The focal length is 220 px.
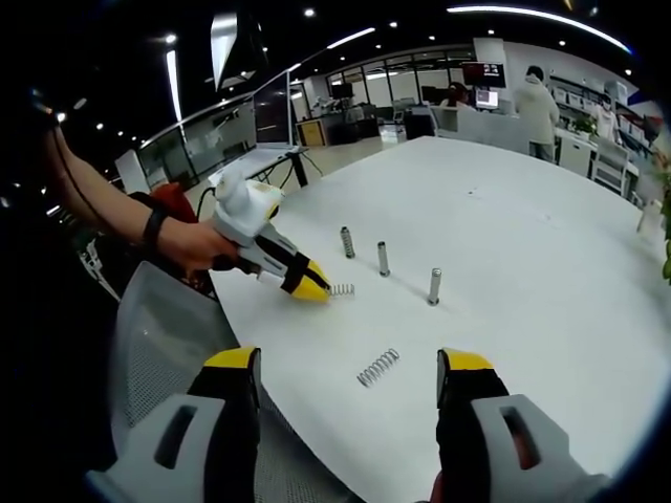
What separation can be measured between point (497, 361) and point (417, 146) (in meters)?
0.952

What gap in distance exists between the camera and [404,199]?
0.512 meters

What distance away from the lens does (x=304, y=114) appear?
5071mm

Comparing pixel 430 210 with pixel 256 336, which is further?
pixel 430 210

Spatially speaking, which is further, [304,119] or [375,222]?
[304,119]

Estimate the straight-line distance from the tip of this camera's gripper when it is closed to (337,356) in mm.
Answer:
141

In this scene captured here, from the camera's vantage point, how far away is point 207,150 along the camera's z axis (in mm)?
4621

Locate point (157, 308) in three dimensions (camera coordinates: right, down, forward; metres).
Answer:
(-0.275, 0.078, 0.235)

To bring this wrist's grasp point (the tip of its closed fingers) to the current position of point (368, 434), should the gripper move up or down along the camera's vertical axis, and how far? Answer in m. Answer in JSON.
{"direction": "down", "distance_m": 0.119}

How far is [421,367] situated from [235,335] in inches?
11.02

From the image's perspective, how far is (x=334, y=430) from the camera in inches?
7.08

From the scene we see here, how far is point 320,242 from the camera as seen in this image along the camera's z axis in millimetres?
445

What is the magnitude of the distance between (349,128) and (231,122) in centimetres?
320.1

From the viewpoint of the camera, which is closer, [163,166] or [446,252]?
[446,252]

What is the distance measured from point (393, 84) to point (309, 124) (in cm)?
261.2

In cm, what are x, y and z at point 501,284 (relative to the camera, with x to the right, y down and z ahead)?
(23.3, 4.2, 26.8)

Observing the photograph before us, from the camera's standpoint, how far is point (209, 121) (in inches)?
169.46

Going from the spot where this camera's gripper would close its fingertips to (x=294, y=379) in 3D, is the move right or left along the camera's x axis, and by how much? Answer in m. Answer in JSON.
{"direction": "left", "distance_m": 0.065}

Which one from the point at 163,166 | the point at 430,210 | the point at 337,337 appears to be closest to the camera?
the point at 337,337

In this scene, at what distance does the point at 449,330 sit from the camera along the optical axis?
0.794ft

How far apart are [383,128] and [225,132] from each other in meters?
4.127

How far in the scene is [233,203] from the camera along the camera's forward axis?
8.24 inches

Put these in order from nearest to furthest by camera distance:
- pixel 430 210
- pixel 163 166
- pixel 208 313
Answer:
pixel 208 313
pixel 430 210
pixel 163 166

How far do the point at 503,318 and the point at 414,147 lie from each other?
0.877 m

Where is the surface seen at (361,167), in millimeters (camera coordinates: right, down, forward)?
(62, -325, 765)

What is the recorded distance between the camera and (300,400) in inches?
8.38

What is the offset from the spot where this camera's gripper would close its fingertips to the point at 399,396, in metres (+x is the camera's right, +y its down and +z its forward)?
(0.055, 0.088, 0.071)
